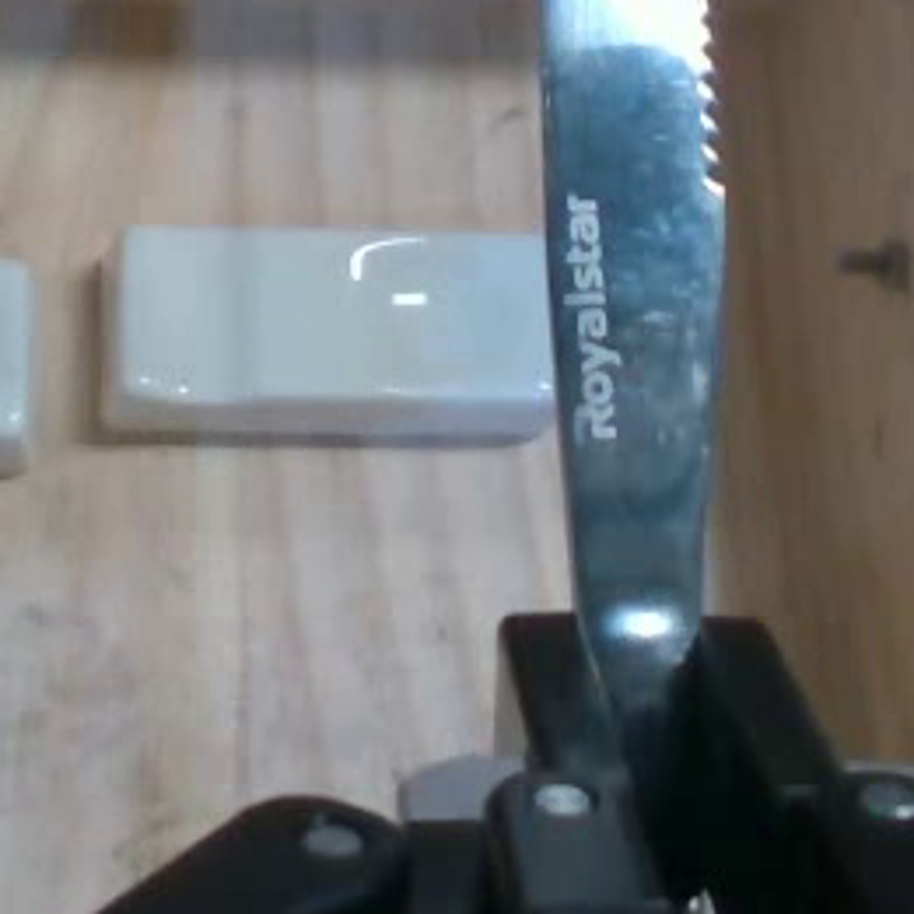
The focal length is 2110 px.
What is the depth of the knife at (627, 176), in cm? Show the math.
Physical size ≈ 1.4 cm
Edge pixels: (544, 177), (712, 176)
Size in pixels = √((712 - 544)² + (177 - 176)²) = 168 px
Depth = focal length · physical size / size in pixels = 2110 · 1.4 / 168 = 17.6 cm
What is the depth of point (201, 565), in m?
0.345
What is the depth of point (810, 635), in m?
0.350
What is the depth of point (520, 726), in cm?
16.5
